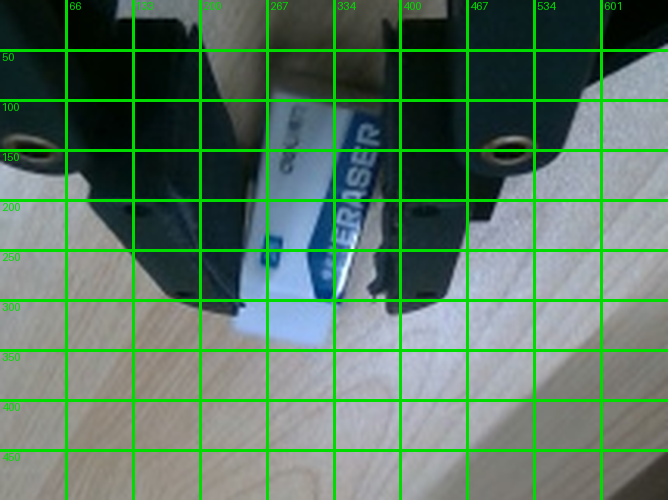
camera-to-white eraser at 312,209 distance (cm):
9
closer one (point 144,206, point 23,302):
point 144,206
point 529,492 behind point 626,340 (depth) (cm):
2
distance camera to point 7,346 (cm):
14
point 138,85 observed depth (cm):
8
